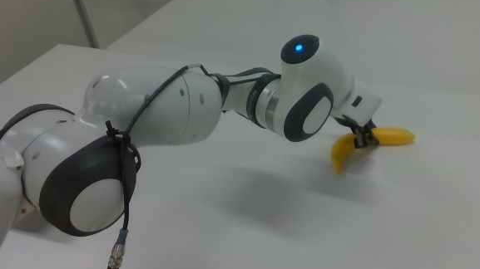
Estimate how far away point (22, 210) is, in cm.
59.7
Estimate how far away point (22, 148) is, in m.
0.59
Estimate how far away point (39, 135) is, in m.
0.60
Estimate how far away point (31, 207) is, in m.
0.60
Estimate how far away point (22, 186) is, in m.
0.58
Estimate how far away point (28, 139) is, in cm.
60.0
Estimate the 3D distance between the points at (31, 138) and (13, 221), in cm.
9.9
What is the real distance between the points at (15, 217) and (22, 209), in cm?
1.2
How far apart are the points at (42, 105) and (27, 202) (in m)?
0.14
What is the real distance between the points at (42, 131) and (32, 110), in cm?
6.9
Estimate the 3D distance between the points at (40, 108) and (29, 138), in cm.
6.7
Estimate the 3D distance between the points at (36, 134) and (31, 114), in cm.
5.5
